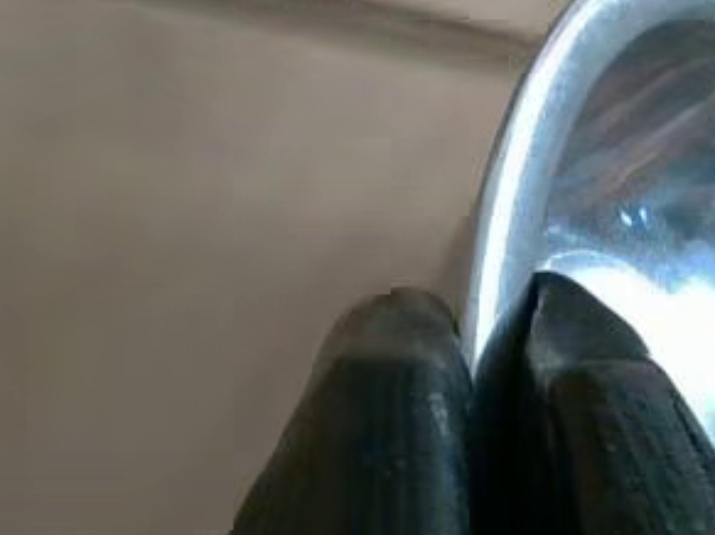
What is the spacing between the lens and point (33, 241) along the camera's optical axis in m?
0.418

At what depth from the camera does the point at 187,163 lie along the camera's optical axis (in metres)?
0.406

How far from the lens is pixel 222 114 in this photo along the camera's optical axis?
38.9cm

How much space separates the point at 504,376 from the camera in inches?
3.32

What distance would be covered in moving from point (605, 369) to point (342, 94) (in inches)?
13.28

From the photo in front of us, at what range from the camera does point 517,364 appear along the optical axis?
0.280ft

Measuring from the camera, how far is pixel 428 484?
6.4 cm

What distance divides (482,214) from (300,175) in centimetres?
34.8

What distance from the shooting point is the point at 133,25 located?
34.0 centimetres

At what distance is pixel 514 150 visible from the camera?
9.5cm

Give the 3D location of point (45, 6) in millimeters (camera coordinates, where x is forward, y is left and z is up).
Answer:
(322, 99, 84)

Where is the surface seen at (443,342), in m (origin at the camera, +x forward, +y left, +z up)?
(0.079, -0.007, -0.006)

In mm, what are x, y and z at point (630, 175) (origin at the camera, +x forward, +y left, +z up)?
(162, -45, 15)

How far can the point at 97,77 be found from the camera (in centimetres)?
35.5
